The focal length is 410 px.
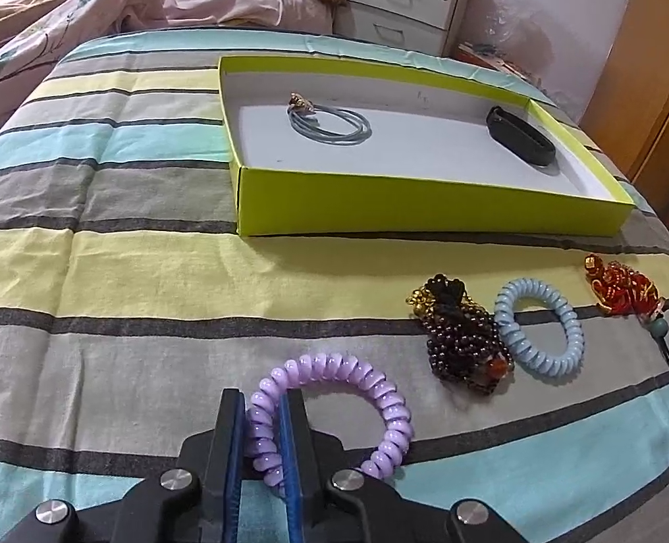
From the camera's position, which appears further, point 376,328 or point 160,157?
point 160,157

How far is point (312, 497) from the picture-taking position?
0.072m

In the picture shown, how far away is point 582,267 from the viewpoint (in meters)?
0.223

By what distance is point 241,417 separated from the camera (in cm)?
10.7

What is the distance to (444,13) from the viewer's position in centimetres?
106.6

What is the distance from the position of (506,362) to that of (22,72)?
0.666 metres

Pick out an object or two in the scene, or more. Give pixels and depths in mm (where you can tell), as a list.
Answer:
- green-walled box [428,214]: 190 mm
- dark bead bracelet [457,343]
- blue spiral hair tie [540,326]
- striped bedspread [112,257]: 148 mm
- black band [520,137]
- grey cord bracelet [329,122]

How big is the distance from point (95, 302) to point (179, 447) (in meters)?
0.066

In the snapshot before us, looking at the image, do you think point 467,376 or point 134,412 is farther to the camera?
point 467,376

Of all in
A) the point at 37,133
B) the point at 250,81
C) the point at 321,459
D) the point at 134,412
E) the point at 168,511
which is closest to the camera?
the point at 168,511

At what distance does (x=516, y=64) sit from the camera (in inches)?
56.12

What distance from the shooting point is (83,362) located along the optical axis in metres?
0.117

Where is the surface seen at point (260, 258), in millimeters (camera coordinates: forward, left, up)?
(167, 31, 6)

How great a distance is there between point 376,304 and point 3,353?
14.7 cm

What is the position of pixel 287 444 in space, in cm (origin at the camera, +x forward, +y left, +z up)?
(9.3, 1.1, -4.2)

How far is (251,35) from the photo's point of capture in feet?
1.215

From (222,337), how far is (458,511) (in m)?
0.099

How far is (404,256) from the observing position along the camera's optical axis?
0.618 feet
